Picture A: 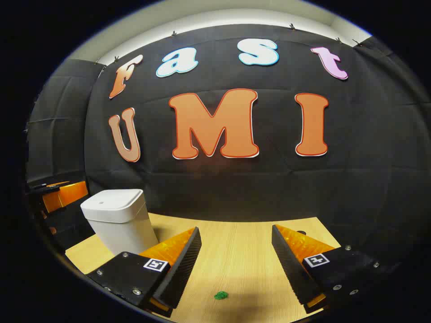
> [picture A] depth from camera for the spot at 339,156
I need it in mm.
It's about 609 mm away.
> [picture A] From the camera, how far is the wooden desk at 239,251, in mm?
The camera is 541 mm from the wooden desk at 239,251.
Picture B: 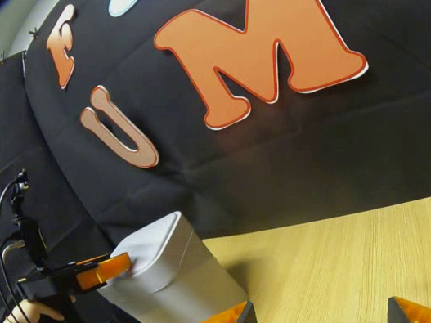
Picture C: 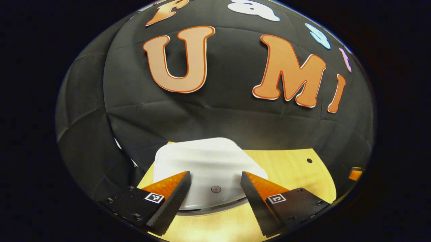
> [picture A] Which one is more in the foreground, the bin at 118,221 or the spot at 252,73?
It's the bin at 118,221.
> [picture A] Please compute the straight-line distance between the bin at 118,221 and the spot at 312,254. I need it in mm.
Around 526 mm, point to point.
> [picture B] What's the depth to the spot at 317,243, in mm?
The camera is 722 mm from the spot at 317,243.
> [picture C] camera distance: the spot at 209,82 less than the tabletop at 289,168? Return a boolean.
True
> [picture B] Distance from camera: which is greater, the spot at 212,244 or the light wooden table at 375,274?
The spot at 212,244 lies farther out.
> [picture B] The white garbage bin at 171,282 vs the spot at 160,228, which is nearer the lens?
The white garbage bin at 171,282 is nearer.
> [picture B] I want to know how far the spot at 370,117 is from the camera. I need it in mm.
Depth: 545 mm.
